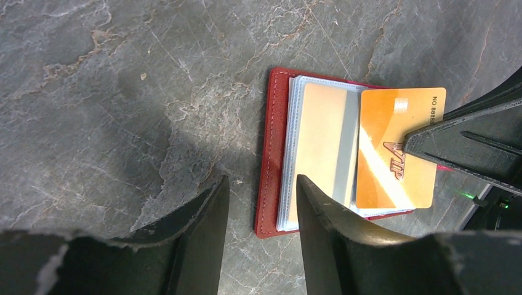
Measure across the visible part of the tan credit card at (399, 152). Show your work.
Real size ≈ 8.3 cm
Edge pixels: (397, 208), (403, 89)
Size in pixels = √((403 - 397)² + (208 - 89)²) = 119 px
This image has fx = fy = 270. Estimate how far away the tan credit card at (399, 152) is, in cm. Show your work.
Distance from the camera = focal length · real size / size in pixels = 270 · 8.3 / 119 = 18.8 cm
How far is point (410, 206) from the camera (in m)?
0.19
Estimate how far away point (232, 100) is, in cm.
14.7
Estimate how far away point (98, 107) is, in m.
0.12
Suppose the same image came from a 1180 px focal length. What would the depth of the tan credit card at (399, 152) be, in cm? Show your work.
Distance from the camera = focal length · real size / size in pixels = 1180 · 8.3 / 119 = 82.3 cm
